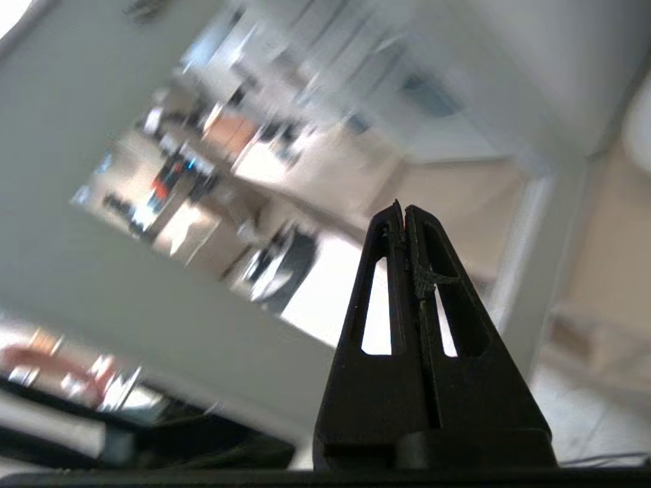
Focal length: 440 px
**Question:** Looking at this photo, what's the depth of pixel x=583, y=25? Roughly is fine. Write numbers in words.
**Answer:** forty-five centimetres

**Question:** Estimate how far pixel x=627, y=280 lies from pixel x=576, y=94 in the physical scene. Roughly is fine. Write numbers in words.
**Answer:** twenty-one centimetres

**Question:** Give me the range from the camera to pixel x=489, y=114. Roughly is fine. Write numbers in words.
**Answer:** forty centimetres

**Question:** is pixel x=628, y=102 more distant from the lens than pixel x=603, y=324
**Answer:** yep

**Question:** If you stretched a string from pixel x=489, y=114 straight to pixel x=628, y=102, how long would it be? Roughly is fine. Write numbers in words.
**Answer:** twenty-two centimetres

**Question:** Checking: how far is pixel x=576, y=94 from my camera right now? Roughly is fine. Write numbers in words.
**Answer:** forty-seven centimetres

**Question:** How far is pixel x=627, y=280 from where the picture was taken? Roughly is fine. Write numbers in words.
**Answer:** forty-one centimetres

